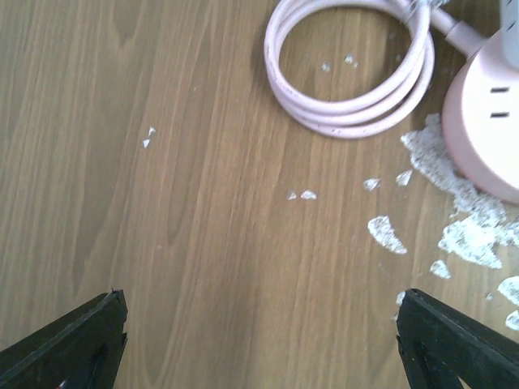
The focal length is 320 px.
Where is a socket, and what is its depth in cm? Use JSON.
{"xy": [480, 115], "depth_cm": 15.8}
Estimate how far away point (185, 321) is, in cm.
21.7
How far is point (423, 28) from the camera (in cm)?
17.7
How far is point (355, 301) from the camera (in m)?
0.193
